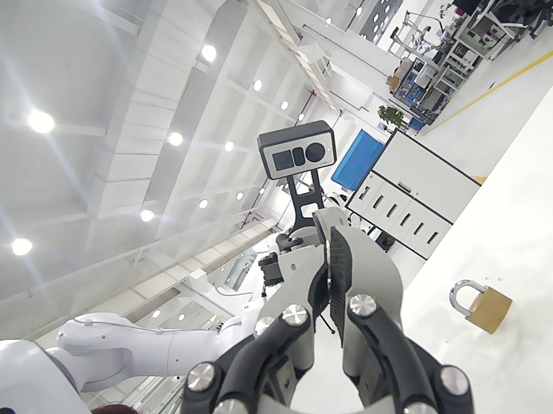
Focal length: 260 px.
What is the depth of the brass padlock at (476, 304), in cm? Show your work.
Real span ≈ 4.2 cm
Edges: (467, 320), (487, 286)
Apparent span = √((487 − 467)² + (320 − 286)²) = 39 px
Distance = focal length × real span ÷ apparent span = 260 × 4.2 ÷ 39 = 28.0 cm
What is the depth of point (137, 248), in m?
4.047
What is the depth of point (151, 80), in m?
2.776
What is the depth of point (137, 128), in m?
2.953
